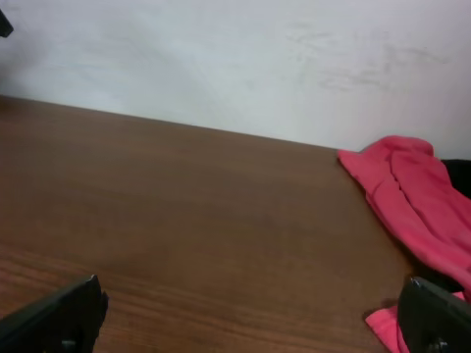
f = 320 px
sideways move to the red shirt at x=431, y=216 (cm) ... right: 23.5
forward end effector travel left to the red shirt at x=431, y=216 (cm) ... 28.8
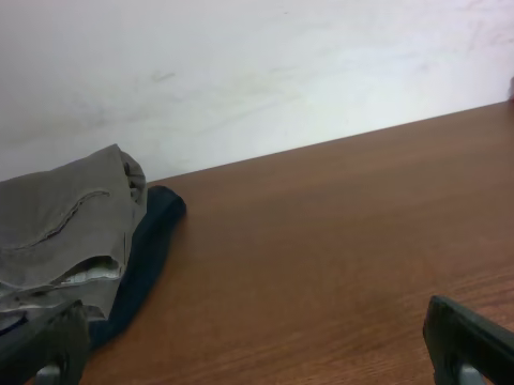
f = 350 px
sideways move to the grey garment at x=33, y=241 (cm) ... left: 23.2
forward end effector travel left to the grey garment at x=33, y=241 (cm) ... 22.6
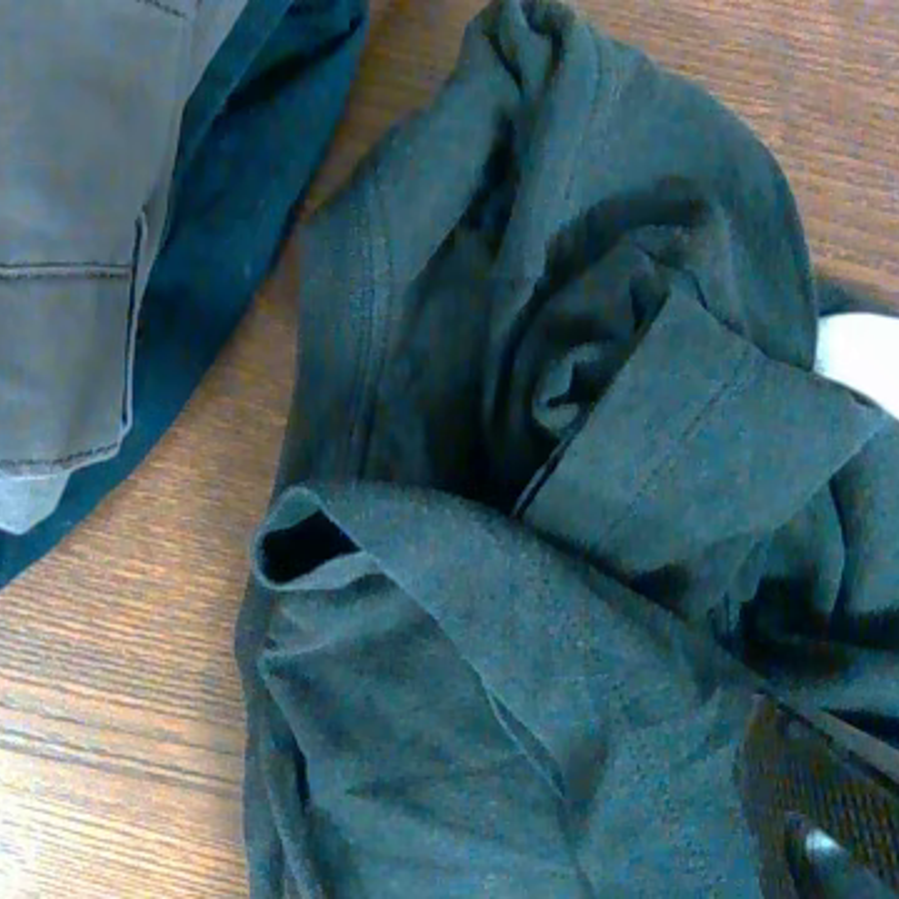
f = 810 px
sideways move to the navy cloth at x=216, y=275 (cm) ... left: 3.6
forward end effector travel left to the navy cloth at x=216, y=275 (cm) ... 14.5
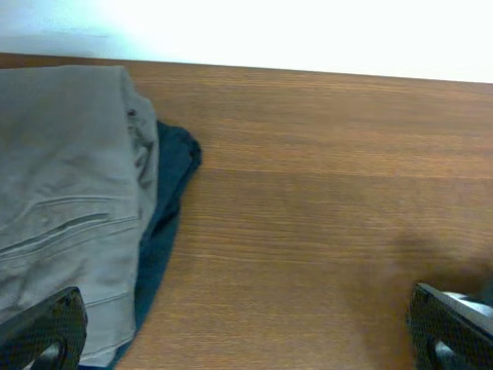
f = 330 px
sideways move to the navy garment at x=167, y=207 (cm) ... left: 8.3
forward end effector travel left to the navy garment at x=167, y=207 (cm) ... 22.6
